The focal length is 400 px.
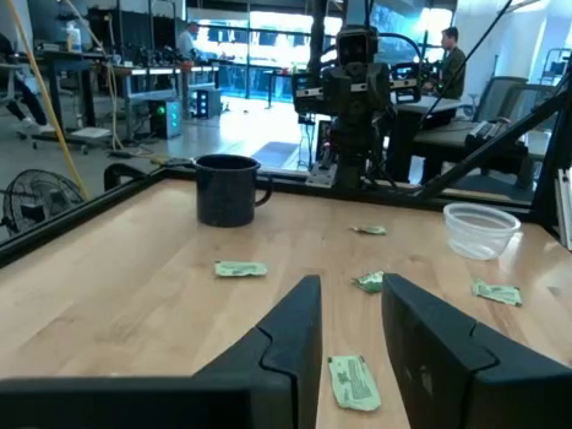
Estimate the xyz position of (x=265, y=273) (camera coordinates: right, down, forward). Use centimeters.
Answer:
(-2.4, 7.0, 47.1)

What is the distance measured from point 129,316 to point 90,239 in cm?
19.4

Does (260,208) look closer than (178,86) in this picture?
Yes

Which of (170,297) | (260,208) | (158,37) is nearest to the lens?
(170,297)

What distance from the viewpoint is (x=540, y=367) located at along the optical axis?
0.056 m

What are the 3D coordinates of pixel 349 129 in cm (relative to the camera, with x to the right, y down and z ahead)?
(11.5, -15.3, 71.1)

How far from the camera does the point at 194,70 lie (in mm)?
4398

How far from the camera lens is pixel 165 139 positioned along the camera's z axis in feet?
13.431

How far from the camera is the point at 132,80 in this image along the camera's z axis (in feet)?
13.395

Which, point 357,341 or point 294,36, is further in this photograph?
point 294,36

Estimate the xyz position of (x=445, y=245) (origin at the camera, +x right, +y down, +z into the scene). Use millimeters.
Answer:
(240, 47, 581)

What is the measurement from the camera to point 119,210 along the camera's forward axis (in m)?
0.634

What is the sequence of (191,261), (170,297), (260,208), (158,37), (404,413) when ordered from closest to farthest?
1. (404,413)
2. (170,297)
3. (191,261)
4. (260,208)
5. (158,37)

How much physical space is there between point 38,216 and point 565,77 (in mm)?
1881

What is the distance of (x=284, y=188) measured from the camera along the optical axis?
77.6 centimetres

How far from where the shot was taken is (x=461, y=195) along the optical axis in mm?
775

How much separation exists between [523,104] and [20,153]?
4544mm

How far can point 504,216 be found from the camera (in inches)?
23.20

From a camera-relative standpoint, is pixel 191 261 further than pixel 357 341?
Yes

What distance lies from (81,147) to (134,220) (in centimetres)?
394.8

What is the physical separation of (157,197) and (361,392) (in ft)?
1.690

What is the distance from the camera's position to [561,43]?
146.36 inches

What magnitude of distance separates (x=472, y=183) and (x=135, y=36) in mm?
4068
